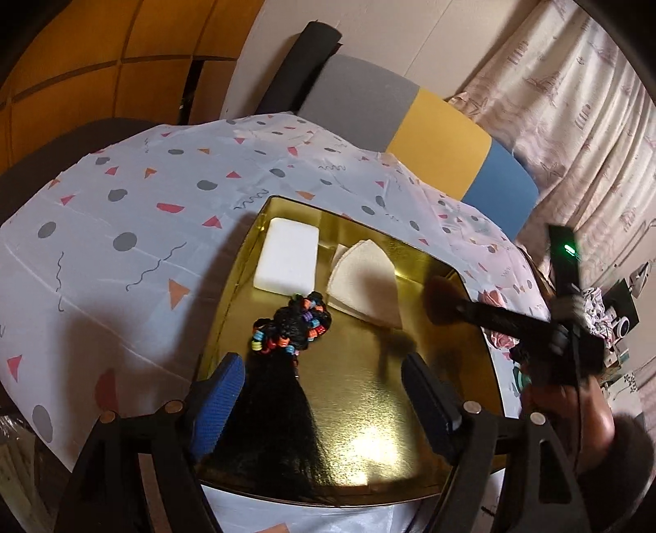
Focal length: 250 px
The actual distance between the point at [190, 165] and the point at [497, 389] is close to twenty inches.
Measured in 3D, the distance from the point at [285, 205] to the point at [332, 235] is three inches.
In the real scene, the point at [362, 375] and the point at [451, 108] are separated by forty-two inches, point to point.
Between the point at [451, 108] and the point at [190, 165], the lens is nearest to the point at [190, 165].
